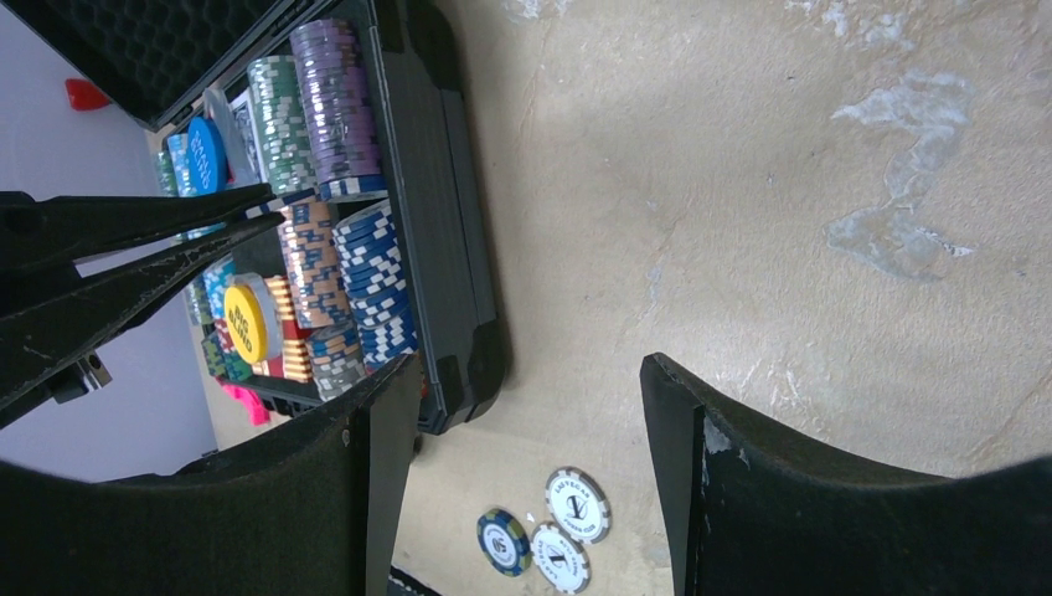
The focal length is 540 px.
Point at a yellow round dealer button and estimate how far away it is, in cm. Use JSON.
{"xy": [246, 323], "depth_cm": 32.4}
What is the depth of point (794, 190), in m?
0.18
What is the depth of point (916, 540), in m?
0.05
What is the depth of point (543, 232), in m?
0.25
